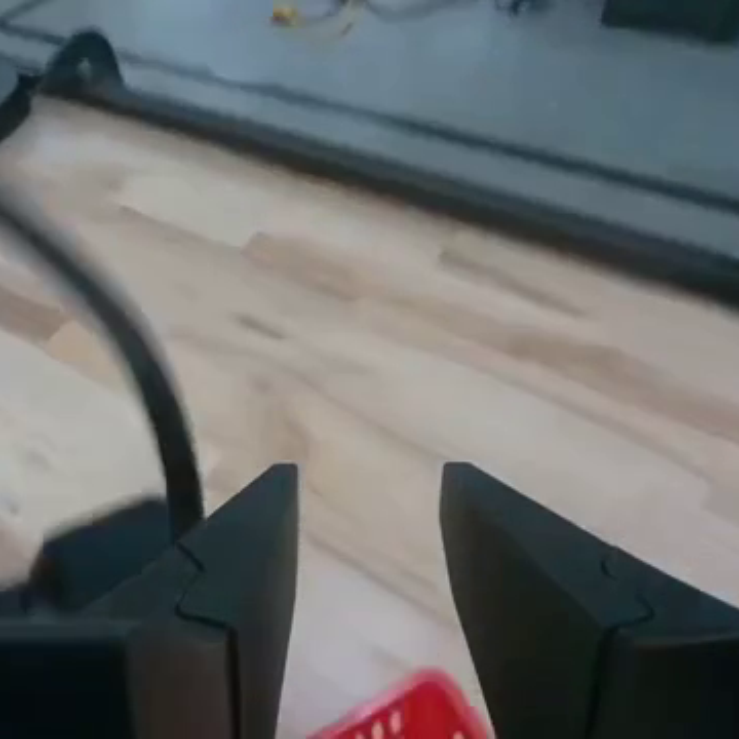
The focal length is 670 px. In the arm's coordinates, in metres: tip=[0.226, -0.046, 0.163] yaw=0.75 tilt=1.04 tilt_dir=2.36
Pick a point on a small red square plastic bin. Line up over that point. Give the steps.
Small red square plastic bin: pixel (421, 711)
Where the gripper would land: (372, 694)
Gap right in the image ≈ 0.015 m
Gap up in the image ≈ -0.004 m
Image right, in the arm's axes = (cos(yaw), sin(yaw)) = (cos(0.75), sin(0.75)) = (0.732, 0.682)
Image up, in the arm's axes = (-sin(yaw), cos(yaw)) = (-0.682, 0.732)
Move = gap right × image right + gap up × image up = 0.015 × (0.732, 0.682) + (-0.004) × (-0.682, 0.732) = (0.014, 0.007) m
Target = tip + move = (0.226, -0.046) + (0.014, 0.007) = (0.240, -0.039) m
Distance to move = √(0.014² + 0.007²) = 0.016 m
Lined up already (within 0.02 m)? 0.016 < 0.02, so yes
